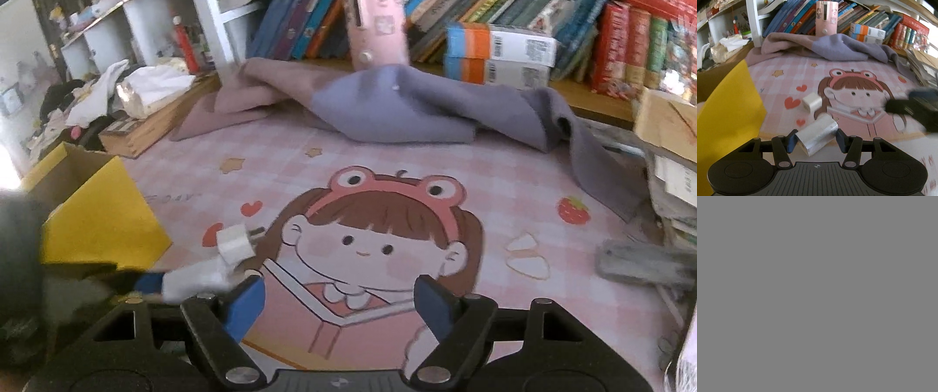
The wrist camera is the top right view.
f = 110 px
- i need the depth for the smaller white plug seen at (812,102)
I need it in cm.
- The camera is 19.4 cm from the smaller white plug seen at (812,102).
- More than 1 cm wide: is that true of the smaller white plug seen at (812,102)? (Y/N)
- Y
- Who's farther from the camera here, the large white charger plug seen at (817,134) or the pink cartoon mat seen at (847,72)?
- The farther one is the pink cartoon mat.
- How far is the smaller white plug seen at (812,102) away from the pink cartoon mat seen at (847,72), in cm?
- 16.6 cm
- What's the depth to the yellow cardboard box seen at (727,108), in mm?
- Roughly 100 mm.
